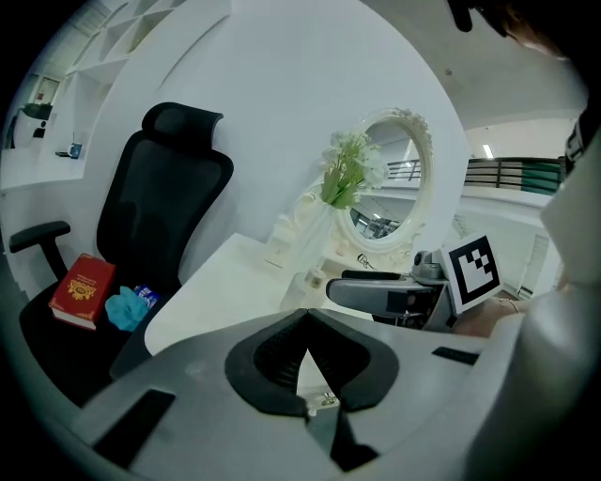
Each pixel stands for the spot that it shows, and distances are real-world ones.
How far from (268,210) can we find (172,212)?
1.118 ft

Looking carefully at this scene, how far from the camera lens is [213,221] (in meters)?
0.516

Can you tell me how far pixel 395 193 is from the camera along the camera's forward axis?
1.966 ft

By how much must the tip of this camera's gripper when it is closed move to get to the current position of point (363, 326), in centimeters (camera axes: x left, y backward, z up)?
(-2.9, 3.6, 0.2)

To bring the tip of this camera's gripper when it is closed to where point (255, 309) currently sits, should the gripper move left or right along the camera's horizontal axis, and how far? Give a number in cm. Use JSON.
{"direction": "left", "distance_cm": 8.7}

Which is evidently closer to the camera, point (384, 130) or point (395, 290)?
point (395, 290)

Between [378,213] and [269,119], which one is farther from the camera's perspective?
[378,213]

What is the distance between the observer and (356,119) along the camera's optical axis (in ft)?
1.516

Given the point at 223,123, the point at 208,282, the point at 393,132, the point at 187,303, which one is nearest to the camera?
the point at 187,303

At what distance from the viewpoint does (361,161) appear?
0.648ft

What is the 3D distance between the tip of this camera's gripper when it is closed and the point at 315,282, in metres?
0.110

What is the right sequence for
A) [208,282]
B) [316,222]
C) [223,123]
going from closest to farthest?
1. [208,282]
2. [316,222]
3. [223,123]

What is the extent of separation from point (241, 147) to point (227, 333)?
1.974 ft

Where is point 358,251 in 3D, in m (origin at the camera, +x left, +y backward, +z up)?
(-0.220, -0.541, -0.042)

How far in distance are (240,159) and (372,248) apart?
0.643 metres

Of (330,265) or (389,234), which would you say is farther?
(389,234)

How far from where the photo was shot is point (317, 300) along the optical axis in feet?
0.732

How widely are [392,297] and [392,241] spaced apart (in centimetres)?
59.3

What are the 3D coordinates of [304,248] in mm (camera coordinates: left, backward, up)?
(-4, -290, -16)

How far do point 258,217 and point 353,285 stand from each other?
0.482 m

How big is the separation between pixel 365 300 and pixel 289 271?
8.70 inches

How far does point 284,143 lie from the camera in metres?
0.476

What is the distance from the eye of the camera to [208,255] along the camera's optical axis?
53.9 centimetres

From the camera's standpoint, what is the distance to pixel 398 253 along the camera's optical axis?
62.1cm

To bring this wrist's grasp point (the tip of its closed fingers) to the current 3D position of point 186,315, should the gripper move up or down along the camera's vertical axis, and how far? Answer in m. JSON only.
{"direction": "down", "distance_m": 0.046}

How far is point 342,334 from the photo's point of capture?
6.8 cm

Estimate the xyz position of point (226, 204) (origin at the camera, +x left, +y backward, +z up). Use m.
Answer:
(0.298, -0.510, 0.143)
